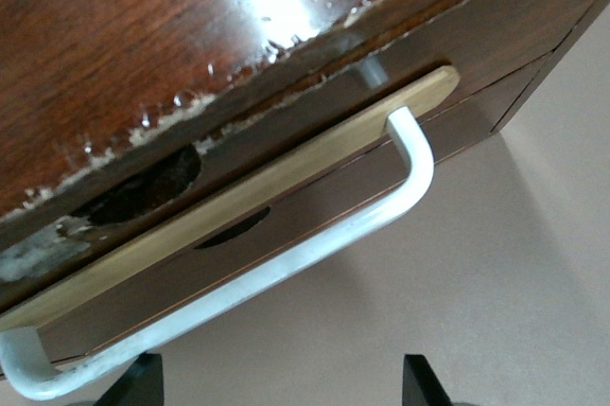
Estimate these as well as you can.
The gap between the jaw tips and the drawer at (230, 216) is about 0.067m.
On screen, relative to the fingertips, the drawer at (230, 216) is higher.
